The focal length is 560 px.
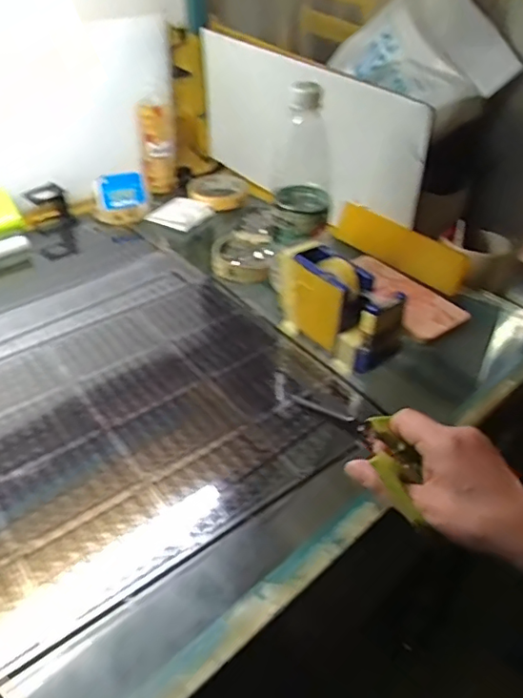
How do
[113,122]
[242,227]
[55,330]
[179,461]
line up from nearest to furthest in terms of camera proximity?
[179,461]
[55,330]
[242,227]
[113,122]

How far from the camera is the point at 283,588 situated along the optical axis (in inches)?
15.25

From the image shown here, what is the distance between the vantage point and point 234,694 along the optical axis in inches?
23.00

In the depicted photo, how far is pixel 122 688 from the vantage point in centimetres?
33.9

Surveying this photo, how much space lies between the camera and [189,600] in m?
0.379

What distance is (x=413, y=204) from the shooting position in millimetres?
697

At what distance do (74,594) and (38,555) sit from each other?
0.251 metres

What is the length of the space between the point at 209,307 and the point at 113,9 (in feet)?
1.799

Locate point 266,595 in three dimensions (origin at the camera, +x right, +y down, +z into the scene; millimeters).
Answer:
(3, 166, 384)

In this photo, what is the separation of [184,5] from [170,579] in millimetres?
808

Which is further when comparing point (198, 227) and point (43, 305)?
point (198, 227)

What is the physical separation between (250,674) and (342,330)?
37.0 cm

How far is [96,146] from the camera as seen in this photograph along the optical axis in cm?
98.8

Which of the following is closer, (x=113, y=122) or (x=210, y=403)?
(x=210, y=403)

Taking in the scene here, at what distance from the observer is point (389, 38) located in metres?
0.700

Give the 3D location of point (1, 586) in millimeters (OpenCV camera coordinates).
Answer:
(-174, 159, 383)

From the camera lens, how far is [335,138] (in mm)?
724

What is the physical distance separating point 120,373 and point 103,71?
61.5 centimetres

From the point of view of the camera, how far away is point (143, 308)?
0.631 meters

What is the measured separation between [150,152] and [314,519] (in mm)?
598

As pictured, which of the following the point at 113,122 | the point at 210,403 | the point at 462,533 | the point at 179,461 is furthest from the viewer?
the point at 113,122

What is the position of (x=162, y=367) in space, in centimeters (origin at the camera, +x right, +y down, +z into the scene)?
(-9.8, 1.8, 55.7)

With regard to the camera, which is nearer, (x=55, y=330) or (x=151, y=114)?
(x=55, y=330)
